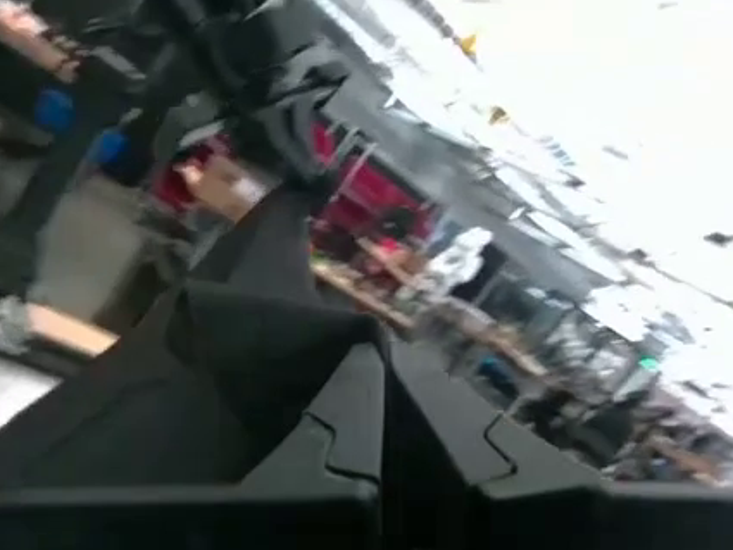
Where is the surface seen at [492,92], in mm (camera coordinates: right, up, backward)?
(1042, 1528, -4775)

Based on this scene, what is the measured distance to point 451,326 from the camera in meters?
4.765

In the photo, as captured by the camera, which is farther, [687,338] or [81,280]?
[687,338]

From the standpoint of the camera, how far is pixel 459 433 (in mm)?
72

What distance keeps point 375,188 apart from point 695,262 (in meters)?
2.776

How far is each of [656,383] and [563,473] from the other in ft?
16.620

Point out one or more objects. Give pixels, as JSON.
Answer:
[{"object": "dark towel", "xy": [230, 326]}]

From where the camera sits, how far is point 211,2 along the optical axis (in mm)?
416

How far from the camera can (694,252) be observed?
488.3 cm

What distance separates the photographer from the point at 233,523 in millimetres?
36

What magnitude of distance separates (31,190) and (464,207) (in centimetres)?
448.8

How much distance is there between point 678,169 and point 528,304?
5.082 feet

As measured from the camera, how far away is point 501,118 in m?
4.840

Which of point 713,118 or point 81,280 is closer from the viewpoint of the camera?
point 81,280

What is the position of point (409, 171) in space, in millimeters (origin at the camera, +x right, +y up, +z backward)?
(352, 869, -4774)

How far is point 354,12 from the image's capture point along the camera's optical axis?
444.3cm

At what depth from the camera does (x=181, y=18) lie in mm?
424

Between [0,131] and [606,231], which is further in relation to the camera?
[606,231]
